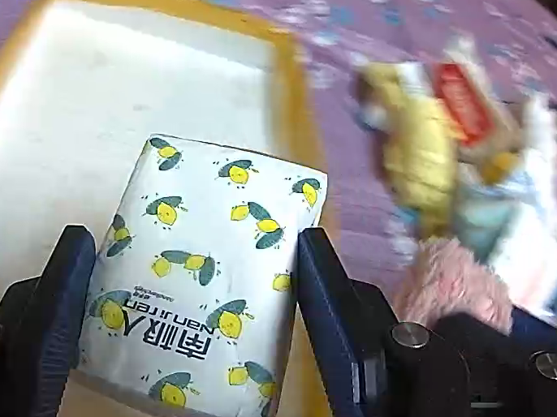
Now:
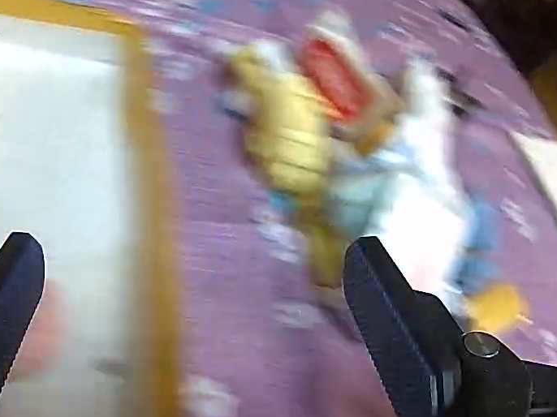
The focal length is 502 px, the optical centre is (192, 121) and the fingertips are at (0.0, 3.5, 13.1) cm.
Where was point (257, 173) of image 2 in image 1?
[392, 188]
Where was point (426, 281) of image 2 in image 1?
[529, 305]
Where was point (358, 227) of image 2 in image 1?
[484, 251]
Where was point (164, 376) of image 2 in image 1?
[306, 373]
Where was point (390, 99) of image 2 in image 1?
[513, 130]
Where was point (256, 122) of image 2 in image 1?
[394, 139]
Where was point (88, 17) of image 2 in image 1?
[236, 20]
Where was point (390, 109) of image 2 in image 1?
[515, 140]
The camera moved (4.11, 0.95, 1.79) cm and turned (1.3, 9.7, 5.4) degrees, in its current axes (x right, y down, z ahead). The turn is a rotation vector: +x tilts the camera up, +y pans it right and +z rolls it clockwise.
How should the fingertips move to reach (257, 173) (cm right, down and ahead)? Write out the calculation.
Match in image 1: (392, 188)
Lens distortion: too large to triangulate
Estimated depth ≈ 34.1 cm
Right of the camera = (x − centre x) × depth ÷ focal length = (257 − 192) × 34.1 ÷ 502 = 4.4 cm
Down from the camera = (y − centre y) × depth ÷ focal length = (173 − 121) × 34.1 ÷ 502 = 3.5 cm
Offset = (right, down, depth) − fingertips = (4.4, 3.5, 34.1) − (0.0, 3.5, 13.1) = (4.4, 0.0, 21.0) cm
Would closing now pinch that exact spot? no
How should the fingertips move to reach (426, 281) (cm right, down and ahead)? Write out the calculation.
Match in image 1: (529, 305)
Lens distortion: too large to triangulate
Estimated depth ≈ 25.9 cm
Right of the camera ≈ 13.6 cm
Down from the camera ≈ 9.3 cm
Offset = (right, down, depth) − fingertips = (13.6, 9.3, 25.9) − (0.0, 3.5, 13.1) = (13.6, 5.8, 12.8) cm
Would closing now pinch that exact spot? no
